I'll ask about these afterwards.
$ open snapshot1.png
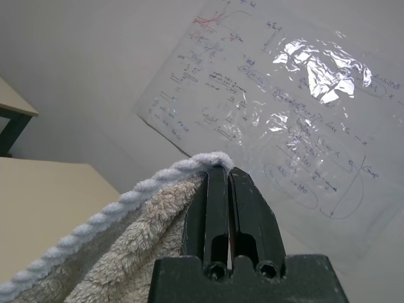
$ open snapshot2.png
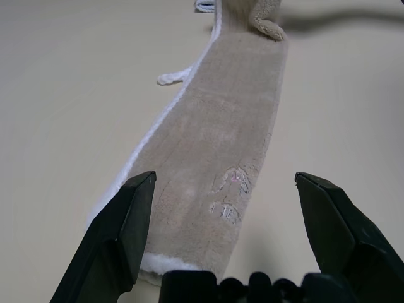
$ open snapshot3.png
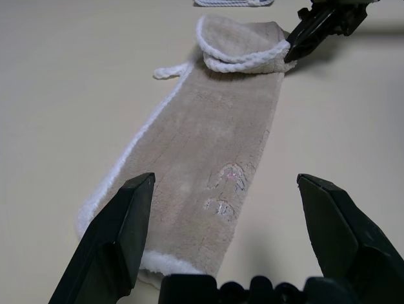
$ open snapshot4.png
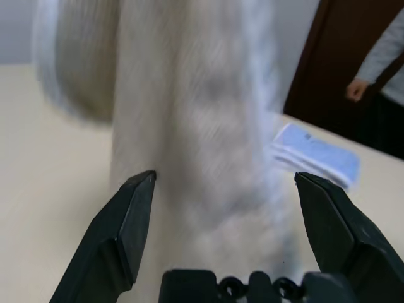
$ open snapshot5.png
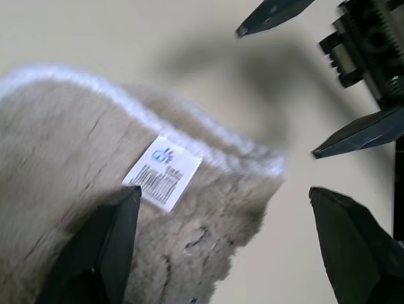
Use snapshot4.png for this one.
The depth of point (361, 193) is 45.0 centimetres.
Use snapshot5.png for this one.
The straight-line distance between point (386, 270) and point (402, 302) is 0.8 centimetres.
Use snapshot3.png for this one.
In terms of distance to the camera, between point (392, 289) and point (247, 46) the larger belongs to point (247, 46).
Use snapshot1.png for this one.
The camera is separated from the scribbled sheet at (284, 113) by 110.6 centimetres.
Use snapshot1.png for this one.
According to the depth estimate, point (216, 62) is 118.4 centimetres from the camera.
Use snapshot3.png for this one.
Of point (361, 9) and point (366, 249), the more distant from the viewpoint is point (361, 9).
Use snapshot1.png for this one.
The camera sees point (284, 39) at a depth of 111.5 centimetres.
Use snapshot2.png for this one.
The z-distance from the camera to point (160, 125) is 22.5 centimetres.
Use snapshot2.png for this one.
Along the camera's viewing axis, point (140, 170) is 19.6 centimetres out.
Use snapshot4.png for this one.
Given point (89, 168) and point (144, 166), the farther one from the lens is point (89, 168).
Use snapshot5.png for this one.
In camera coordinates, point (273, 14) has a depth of 16.3 centimetres.
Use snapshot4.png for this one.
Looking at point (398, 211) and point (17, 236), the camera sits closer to point (17, 236).
